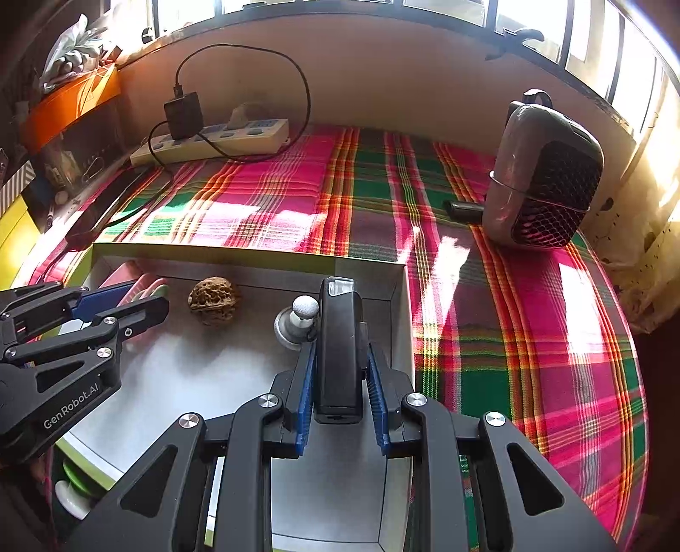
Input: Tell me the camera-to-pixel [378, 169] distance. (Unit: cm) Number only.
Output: 27.1
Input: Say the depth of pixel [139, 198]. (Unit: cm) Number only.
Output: 23.7
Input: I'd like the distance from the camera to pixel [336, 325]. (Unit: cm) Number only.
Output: 11.2
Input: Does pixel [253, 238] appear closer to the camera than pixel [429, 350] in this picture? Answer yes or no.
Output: No
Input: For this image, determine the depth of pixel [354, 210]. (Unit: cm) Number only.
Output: 21.7
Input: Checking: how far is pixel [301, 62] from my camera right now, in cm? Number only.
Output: 28.0
